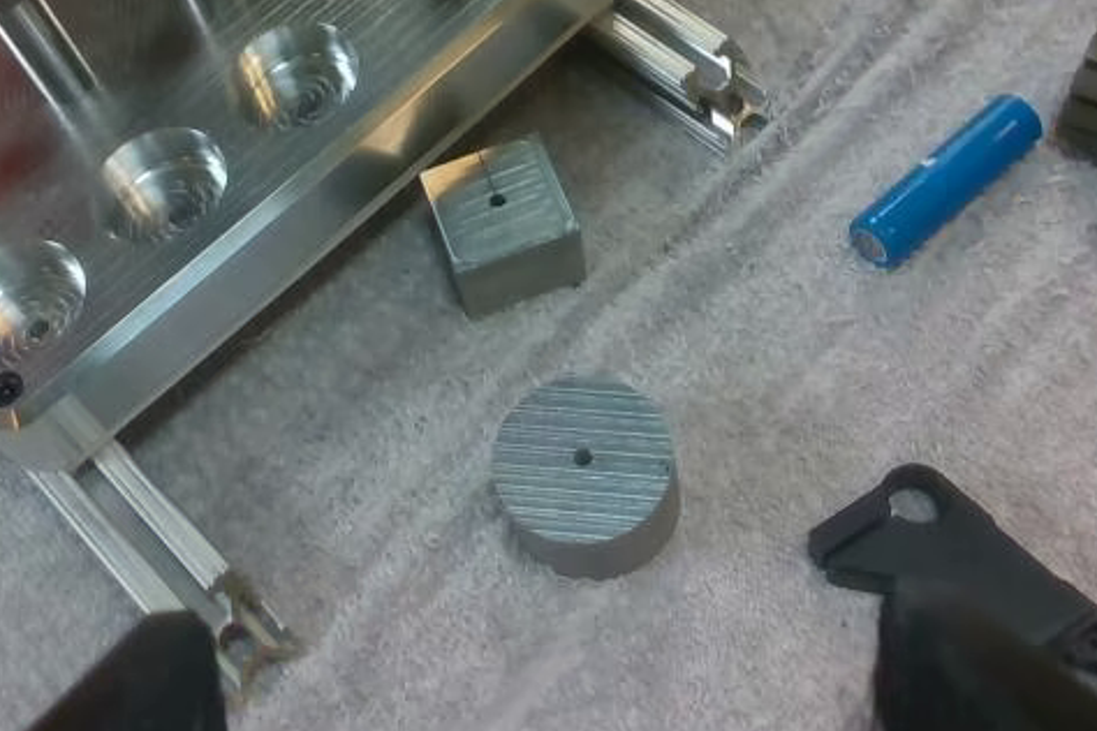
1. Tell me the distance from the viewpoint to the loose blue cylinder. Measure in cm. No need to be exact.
It's about 42 centimeters away.
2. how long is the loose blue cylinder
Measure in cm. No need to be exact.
7 centimeters, roughly.
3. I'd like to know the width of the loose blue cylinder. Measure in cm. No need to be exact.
Probably around 2 centimeters.
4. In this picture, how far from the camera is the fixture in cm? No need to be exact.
44 centimeters or so.
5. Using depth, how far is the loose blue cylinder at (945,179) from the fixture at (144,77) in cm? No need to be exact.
25 centimeters
